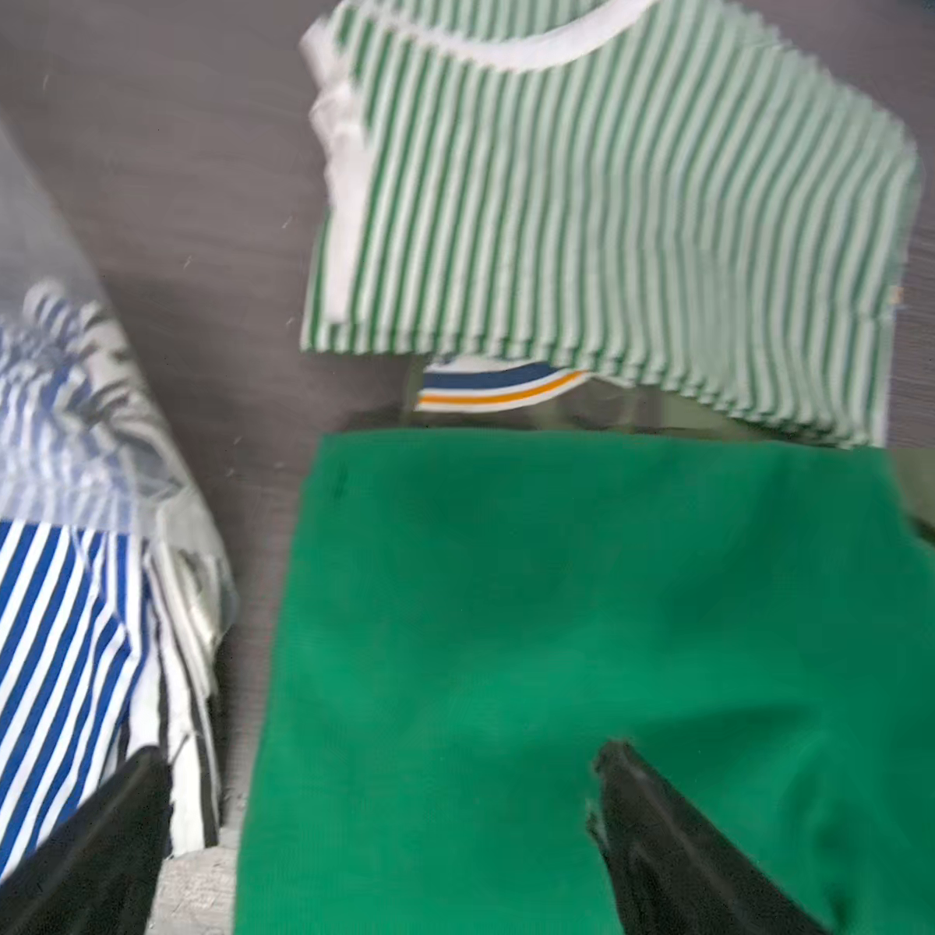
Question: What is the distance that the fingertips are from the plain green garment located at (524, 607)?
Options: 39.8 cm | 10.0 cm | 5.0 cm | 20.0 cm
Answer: 10.0 cm

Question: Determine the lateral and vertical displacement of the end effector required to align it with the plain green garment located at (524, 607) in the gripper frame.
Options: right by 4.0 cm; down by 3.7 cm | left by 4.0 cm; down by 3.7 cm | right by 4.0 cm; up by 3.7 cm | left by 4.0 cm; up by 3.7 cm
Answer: right by 4.0 cm; down by 3.7 cm

